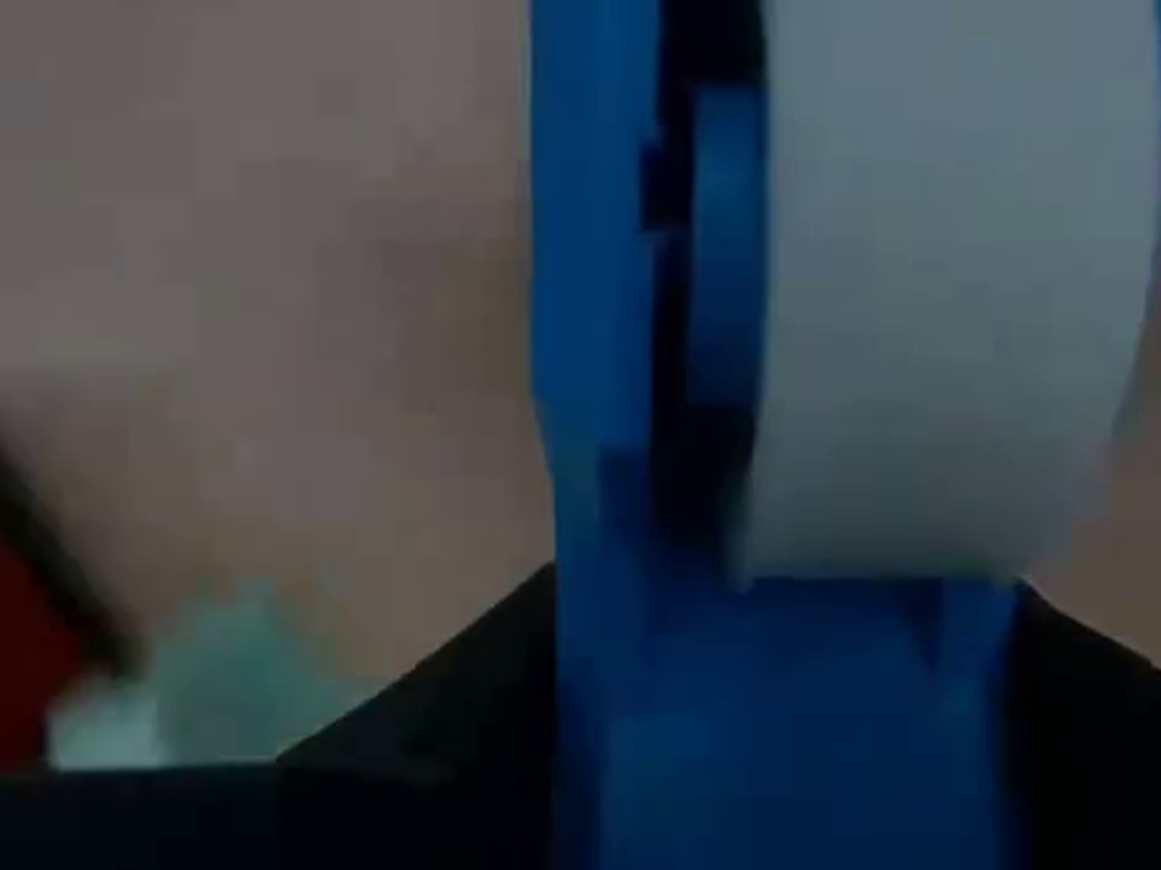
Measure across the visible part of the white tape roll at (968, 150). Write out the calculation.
Physical span ≈ 2.5 cm
Edge pixels: (768, 278), (1143, 296)
Apparent span = √((1143 - 768)² + (296 - 278)²) = 375 px
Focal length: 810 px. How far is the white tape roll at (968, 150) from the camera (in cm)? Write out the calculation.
Depth = focal length · physical span / apparent span = 810 · 2.5 / 375 = 5.4 cm
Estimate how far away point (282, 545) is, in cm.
15.5
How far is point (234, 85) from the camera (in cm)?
11.6
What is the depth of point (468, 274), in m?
0.122
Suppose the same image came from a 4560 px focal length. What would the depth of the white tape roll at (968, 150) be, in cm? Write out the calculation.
Depth = focal length · physical span / apparent span = 4560 · 2.5 / 375 = 30.4 cm
